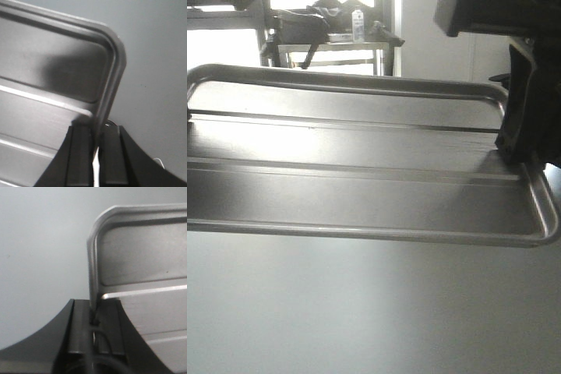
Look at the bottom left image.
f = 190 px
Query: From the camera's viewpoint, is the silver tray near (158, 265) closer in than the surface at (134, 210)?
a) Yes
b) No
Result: b
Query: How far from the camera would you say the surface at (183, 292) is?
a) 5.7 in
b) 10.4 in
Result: a
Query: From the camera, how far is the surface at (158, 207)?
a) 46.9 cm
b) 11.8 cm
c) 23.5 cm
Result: b
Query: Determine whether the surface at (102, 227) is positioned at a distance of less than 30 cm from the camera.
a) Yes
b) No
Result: a
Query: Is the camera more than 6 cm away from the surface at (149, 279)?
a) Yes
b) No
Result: a
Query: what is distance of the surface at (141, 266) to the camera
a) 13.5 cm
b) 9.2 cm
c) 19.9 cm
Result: a
